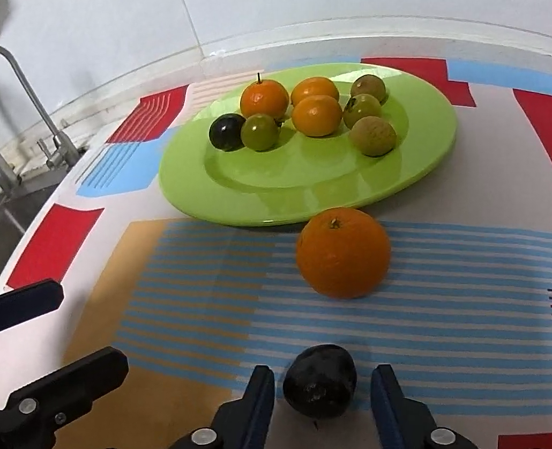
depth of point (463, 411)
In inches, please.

The depth is 3.7 in.

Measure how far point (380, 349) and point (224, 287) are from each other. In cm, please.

8.5 cm

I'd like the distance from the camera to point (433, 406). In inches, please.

Estimated at 3.9 in.

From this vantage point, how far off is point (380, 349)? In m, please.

0.123 m from the camera.

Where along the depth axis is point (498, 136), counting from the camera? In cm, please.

About 20.0 cm from the camera.

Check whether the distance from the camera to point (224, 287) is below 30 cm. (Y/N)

Y.

